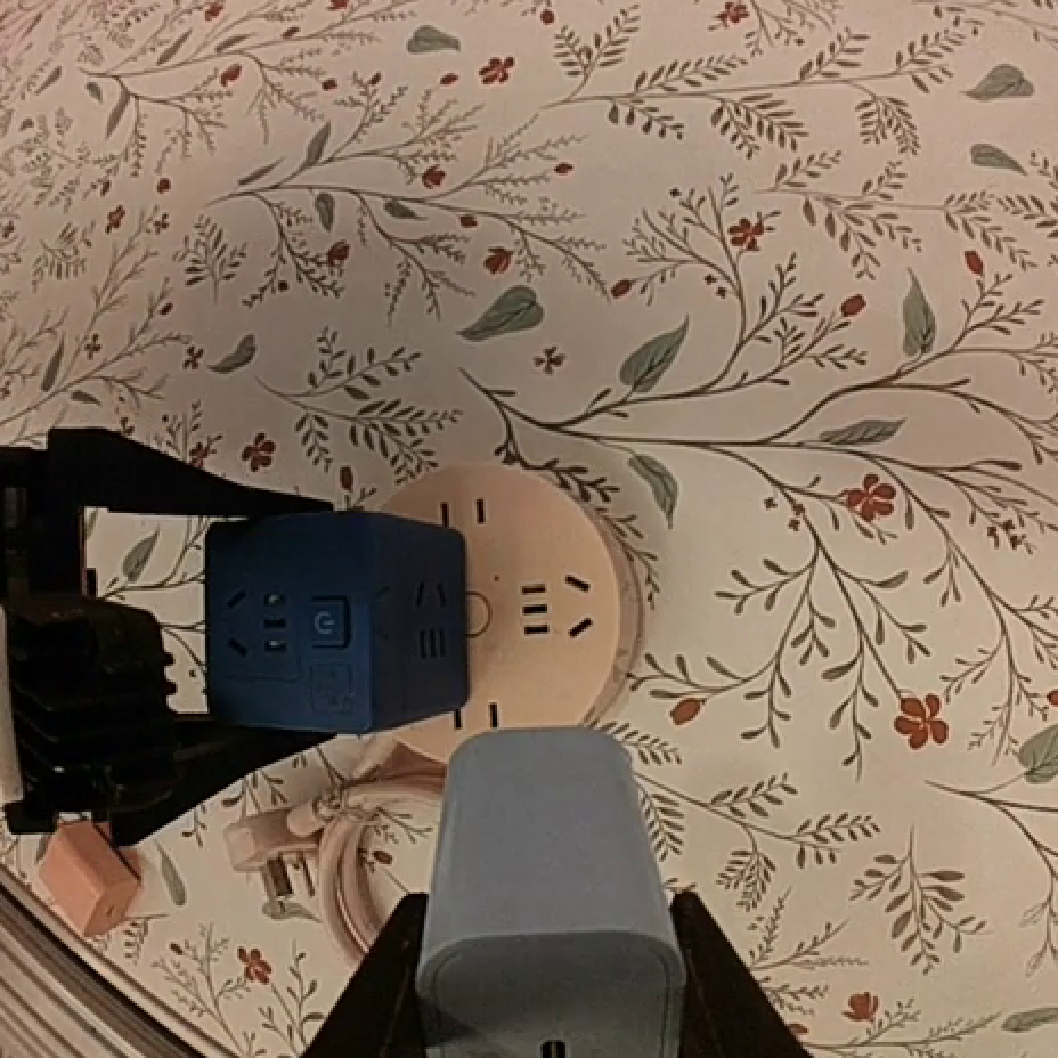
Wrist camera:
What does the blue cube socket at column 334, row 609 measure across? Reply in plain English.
Somewhere near 77 millimetres.
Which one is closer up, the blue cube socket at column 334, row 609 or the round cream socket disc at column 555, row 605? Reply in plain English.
The nearer one is the blue cube socket.
